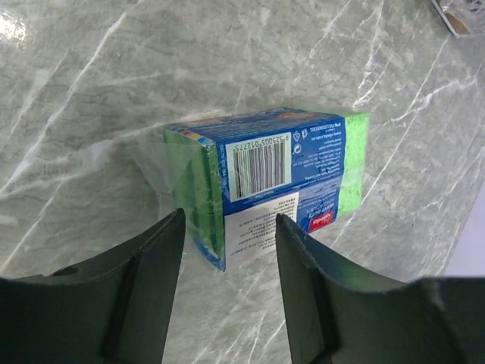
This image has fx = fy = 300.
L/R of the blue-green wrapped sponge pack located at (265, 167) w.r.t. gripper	right
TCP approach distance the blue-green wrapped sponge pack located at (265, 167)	2 cm
